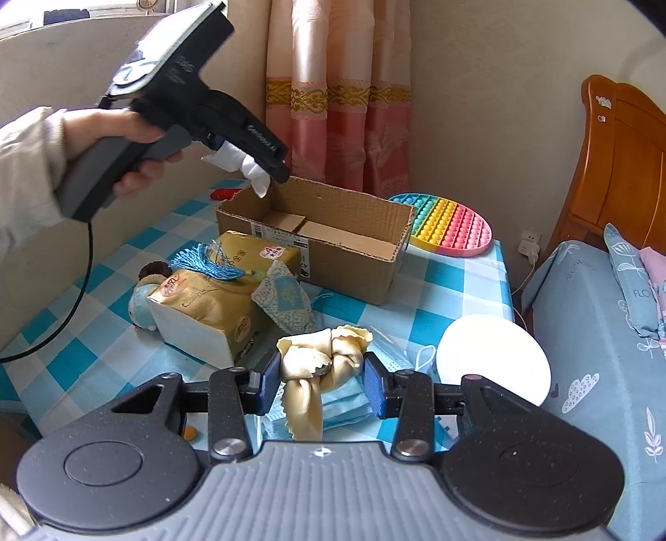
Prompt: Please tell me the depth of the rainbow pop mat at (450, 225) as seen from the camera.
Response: I'd estimate 48.9cm.

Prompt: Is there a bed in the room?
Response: Yes, there is a bed in the room.

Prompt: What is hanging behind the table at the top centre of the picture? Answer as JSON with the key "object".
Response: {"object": "pink curtain"}

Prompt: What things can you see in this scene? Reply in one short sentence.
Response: I can see a cardboard box, a rainbow bubble-popping toy, a gold package, a blue tassel, a knotted cream cloth, a white round object, a curtain, a bed and a hand holding a gripper device.

